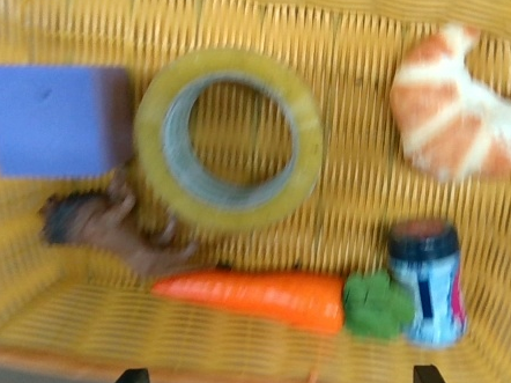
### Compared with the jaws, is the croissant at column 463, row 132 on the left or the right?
Right, that's it.

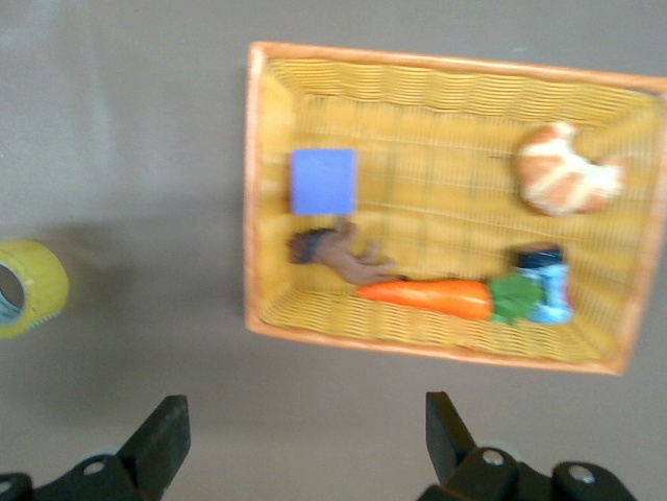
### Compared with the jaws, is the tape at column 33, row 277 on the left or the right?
Left, that's it.

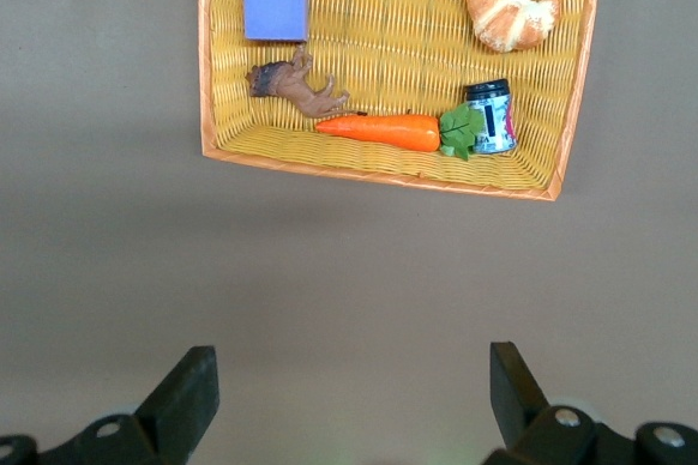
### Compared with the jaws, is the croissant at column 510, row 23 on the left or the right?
Right, that's it.

